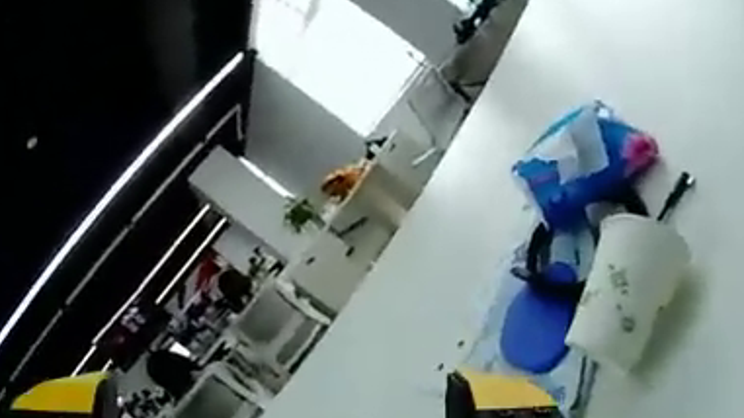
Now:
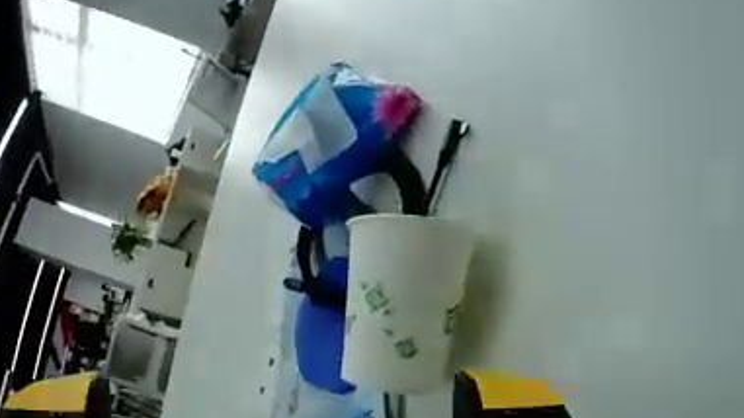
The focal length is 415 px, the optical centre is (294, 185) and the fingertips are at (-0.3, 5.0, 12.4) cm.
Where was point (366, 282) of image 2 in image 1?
[614, 264]
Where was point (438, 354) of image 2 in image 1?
[643, 339]
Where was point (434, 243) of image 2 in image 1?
[669, 250]
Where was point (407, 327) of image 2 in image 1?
[634, 307]
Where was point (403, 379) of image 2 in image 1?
[617, 350]
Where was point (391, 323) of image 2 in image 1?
[624, 301]
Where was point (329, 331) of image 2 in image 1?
[542, 316]
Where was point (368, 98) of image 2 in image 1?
[621, 136]
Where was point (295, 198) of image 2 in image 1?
[548, 198]
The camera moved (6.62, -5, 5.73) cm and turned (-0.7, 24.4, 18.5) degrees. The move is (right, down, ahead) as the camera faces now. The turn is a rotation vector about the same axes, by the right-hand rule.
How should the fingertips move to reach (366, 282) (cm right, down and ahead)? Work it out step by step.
Match in image 1: (614, 264)
Lens distortion: too large to triangulate
Estimated depth ≈ 19.5 cm
Right of the camera = (x - centre x) × depth / focal length = (366 - 294) × 19.5 / 415 = 3.4 cm
Down from the camera = (y - centre y) × depth / focal length = (282 - 185) × 19.5 / 415 = 4.6 cm
From the fingertips = (right, down, depth) - fingertips = (3.4, 4.6, 19.5) - (-0.3, 5.0, 12.4) = (3.7, -0.4, 7.1) cm
Would the fingertips close on that exact spot? no
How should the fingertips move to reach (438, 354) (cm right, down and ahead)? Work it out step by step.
Match in image 1: (643, 339)
Lens distortion: too large to triangulate
Estimated depth ≈ 17.8 cm
Right of the camera ≈ 6.9 cm
Down from the camera ≈ 8.0 cm
From the fingertips = (right, down, depth) - fingertips = (6.9, 8.0, 17.8) - (-0.3, 5.0, 12.4) = (7.2, 3.0, 5.4) cm
Would the fingertips close on that exact spot? no
